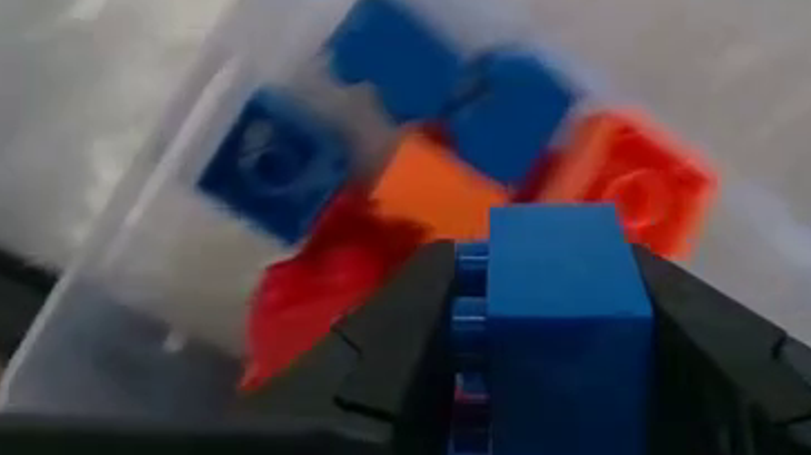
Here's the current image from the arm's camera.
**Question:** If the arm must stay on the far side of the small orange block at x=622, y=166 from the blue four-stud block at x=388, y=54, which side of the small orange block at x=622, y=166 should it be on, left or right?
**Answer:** Right.

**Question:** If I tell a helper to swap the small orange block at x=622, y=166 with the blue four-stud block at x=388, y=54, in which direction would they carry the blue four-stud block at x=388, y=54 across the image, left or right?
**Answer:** Right.

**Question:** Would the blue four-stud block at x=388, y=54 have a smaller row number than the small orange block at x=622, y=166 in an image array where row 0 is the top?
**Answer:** Yes.

